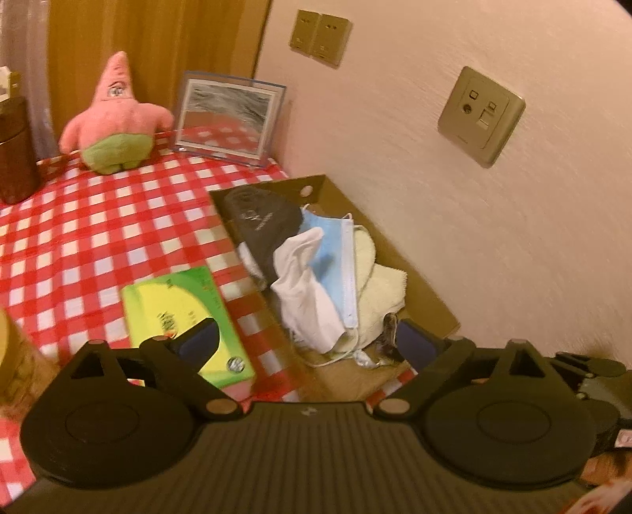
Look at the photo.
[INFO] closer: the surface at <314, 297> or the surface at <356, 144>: the surface at <314, 297>
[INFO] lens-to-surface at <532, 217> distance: 0.239 metres
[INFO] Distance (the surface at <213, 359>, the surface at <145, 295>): 0.094 metres
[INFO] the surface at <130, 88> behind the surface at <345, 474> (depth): 0.417 metres
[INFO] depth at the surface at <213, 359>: 0.225 metres
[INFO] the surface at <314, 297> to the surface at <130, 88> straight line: 0.554 metres
